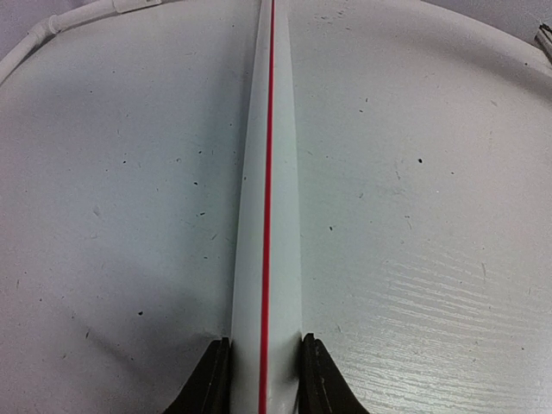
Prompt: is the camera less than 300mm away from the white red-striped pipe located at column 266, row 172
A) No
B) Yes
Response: B

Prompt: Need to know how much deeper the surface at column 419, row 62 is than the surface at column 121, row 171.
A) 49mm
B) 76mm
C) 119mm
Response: A

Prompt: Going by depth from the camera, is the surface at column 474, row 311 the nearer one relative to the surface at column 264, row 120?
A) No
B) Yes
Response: B

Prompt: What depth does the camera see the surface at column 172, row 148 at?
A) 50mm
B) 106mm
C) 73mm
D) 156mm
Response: D

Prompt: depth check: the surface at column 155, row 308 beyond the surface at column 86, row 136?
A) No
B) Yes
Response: A

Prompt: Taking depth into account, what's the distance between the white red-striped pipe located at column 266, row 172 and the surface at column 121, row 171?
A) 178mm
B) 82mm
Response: B

